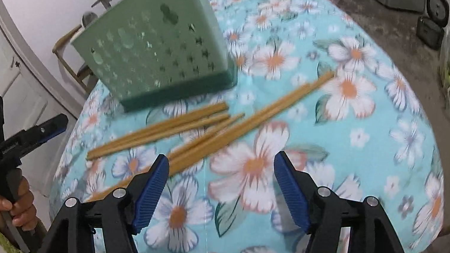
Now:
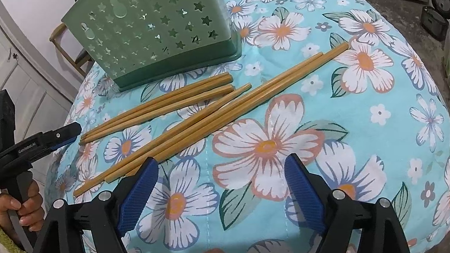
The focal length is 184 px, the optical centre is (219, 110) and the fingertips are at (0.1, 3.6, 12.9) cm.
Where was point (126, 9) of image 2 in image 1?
[133, 40]
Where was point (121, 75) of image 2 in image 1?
[126, 97]
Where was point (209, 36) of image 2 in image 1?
[208, 67]
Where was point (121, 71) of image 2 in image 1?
[126, 94]
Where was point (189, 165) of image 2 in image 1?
[189, 182]
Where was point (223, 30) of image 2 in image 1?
[220, 63]
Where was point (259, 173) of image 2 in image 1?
[247, 188]
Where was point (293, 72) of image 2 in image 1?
[282, 101]
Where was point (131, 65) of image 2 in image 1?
[136, 90]
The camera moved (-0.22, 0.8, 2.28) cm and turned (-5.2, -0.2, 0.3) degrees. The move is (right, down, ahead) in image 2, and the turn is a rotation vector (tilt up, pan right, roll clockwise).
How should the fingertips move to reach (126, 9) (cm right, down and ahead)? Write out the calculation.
In image 1: (133, 40)
Lens distortion: too large to triangulate
Depth by eye: about 14.2 cm
Right of the camera: about -9.1 cm
Down from the camera: about -9.9 cm
Offset = (right, down, depth) - fingertips = (-9.1, -9.9, 14.2) - (0.1, 3.6, 12.9) = (-9.2, -13.5, 1.3) cm
Is that point where the fingertips would close? no
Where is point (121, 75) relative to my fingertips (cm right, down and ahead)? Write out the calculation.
In image 1: (126, 97)
Lens distortion: too large to triangulate
Depth by eye: about 21.9 cm
Right of the camera: about -13.3 cm
Down from the camera: about -4.8 cm
Offset = (right, down, depth) - fingertips = (-13.3, -4.8, 21.9) - (0.1, 3.6, 12.9) = (-13.4, -8.4, 9.0) cm
Is that point where the fingertips would close? no
